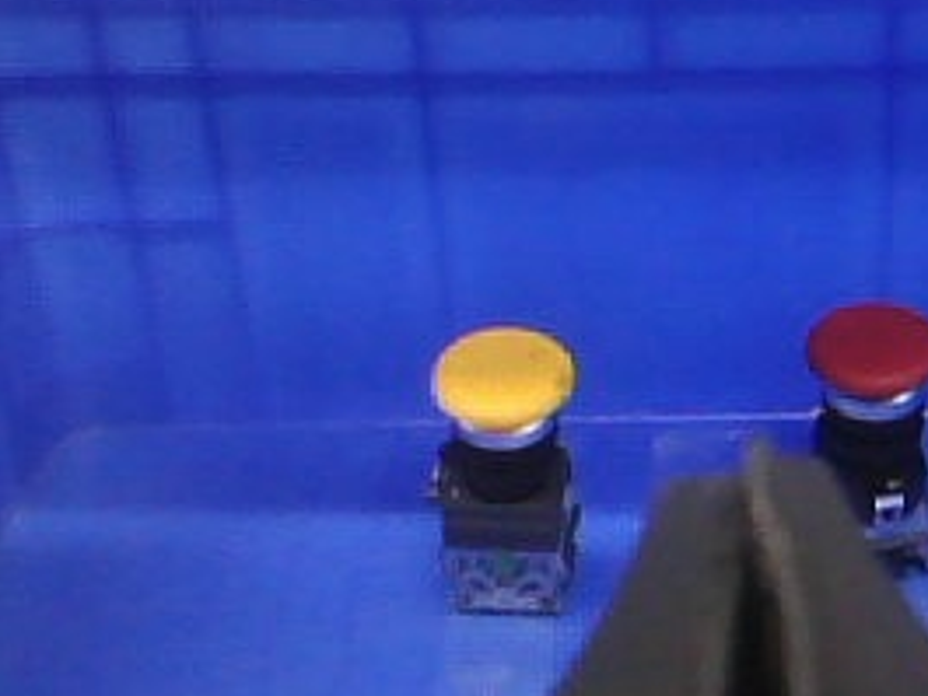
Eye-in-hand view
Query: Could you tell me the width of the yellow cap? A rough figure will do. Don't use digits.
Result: Four centimetres
